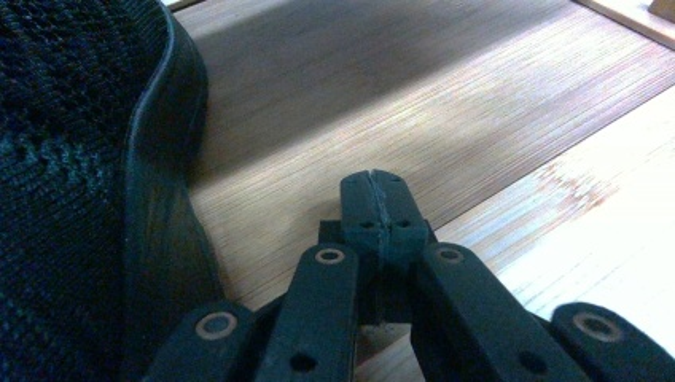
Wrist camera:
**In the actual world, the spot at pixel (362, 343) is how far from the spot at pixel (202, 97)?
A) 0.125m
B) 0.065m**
A

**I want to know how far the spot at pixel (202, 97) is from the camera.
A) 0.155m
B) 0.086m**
A

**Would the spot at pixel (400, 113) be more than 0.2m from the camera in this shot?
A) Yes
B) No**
B

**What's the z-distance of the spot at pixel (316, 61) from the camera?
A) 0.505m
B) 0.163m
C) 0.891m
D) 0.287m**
B

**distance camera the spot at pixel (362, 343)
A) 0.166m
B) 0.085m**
B

